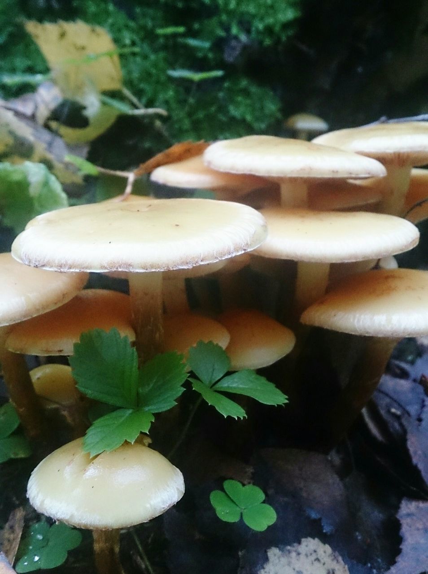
**What's the grasp width for the green leaf at pixel [106, 368]? (Unit: centimeters) Return JSON.**
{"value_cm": 1.7}

**Before I do anything, I need to know how wide the thin stem at pixel [146, 313] is. (Unit: centimeters) Return JSON.**
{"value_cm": 0.8}

**Before I go further, how long is the brown-edged mushroom cap at pixel [288, 163]? (Unit: centimeters) Return JSON.**
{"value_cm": 5.3}

